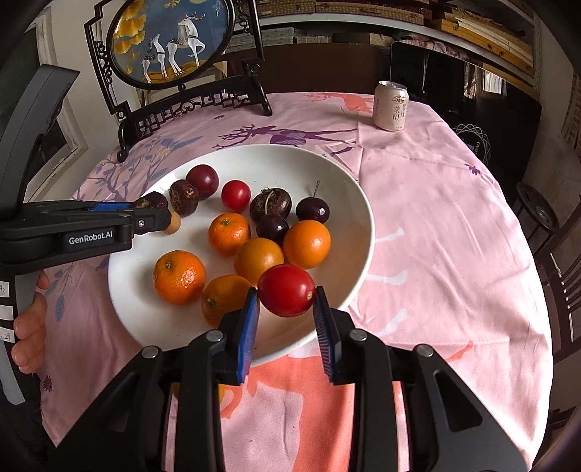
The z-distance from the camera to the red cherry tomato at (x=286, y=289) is 107 mm.
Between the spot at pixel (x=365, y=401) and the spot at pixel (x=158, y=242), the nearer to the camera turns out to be the spot at pixel (x=365, y=401).
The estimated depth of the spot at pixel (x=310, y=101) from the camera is 478 mm.
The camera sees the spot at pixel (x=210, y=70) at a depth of 925 mm.
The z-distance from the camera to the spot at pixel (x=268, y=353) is 116 mm.
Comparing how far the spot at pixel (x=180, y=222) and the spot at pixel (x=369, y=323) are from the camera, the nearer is the spot at pixel (x=369, y=323).
